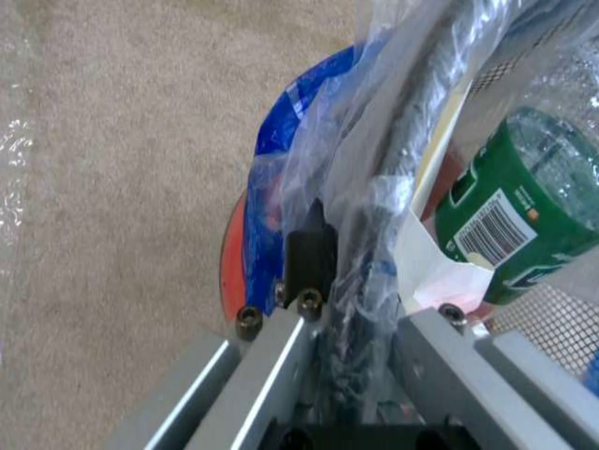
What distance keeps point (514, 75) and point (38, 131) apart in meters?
0.50

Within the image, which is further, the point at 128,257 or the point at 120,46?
the point at 120,46

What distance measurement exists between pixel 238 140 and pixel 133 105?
0.515ft

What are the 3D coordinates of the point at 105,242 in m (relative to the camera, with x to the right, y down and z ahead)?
(-0.244, 0.018, 0.382)

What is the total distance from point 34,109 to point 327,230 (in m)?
0.46

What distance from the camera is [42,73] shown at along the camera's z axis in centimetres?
40.9

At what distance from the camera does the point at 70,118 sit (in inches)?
15.99

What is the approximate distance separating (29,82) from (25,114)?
3.7cm

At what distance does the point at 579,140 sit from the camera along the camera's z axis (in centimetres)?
12.3

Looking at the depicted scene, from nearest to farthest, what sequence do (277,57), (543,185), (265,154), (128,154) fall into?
(543,185) < (265,154) < (128,154) < (277,57)

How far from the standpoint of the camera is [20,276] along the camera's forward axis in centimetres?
33.8

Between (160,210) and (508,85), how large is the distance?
0.41m

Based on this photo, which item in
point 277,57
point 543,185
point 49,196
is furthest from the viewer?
point 277,57

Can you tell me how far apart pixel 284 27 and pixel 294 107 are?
20.96 inches

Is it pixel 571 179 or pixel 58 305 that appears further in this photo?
pixel 58 305

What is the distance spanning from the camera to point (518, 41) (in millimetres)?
127

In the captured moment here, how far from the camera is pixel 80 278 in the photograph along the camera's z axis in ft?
1.18

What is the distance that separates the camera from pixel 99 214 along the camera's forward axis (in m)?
0.39

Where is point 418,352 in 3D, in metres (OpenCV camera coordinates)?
(0.033, 0.027, 0.084)

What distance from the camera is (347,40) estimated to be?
0.72m

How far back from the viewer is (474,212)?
0.14 m

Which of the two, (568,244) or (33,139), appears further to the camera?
(33,139)

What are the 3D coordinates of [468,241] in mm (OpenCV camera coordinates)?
(80, 6, 143)
